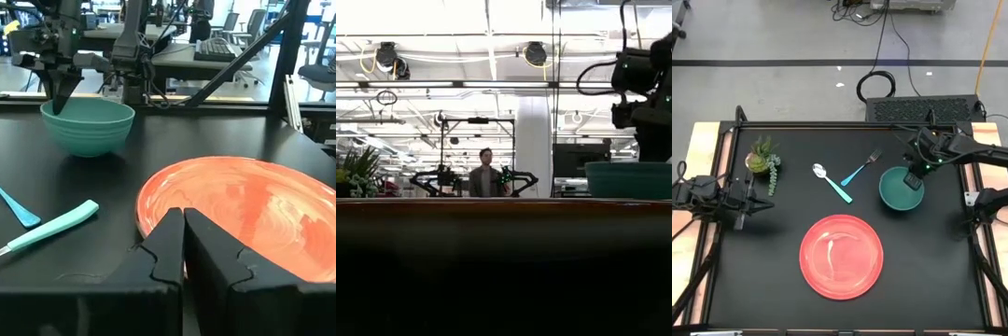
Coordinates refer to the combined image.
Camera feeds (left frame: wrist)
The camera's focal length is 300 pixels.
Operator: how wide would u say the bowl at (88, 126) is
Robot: It measures about 13 centimetres.
